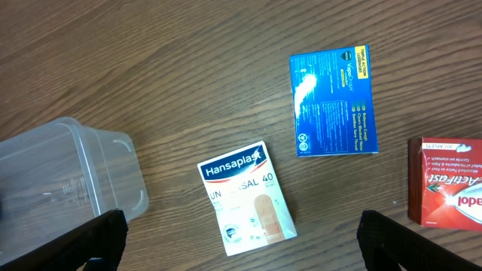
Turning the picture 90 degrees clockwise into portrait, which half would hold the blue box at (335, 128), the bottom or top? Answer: bottom
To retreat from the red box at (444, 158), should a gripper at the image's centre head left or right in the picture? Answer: left
